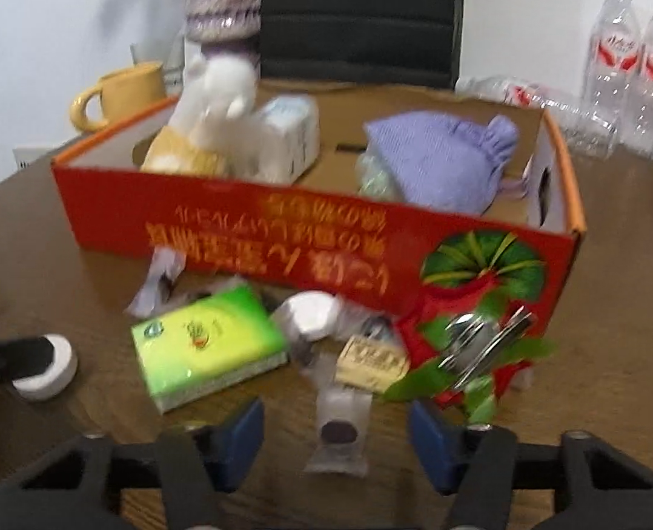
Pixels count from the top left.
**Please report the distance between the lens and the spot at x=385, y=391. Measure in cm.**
18.6 centimeters.

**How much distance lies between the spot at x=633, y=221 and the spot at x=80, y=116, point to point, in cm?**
About 64.1 centimeters apart.

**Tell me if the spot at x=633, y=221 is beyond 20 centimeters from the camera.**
Yes.

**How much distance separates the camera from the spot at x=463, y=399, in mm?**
178 millimeters or so.

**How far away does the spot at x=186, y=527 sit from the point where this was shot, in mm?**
The depth is 56 millimeters.

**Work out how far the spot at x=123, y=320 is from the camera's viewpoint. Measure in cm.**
Looks like 24.2 centimeters.

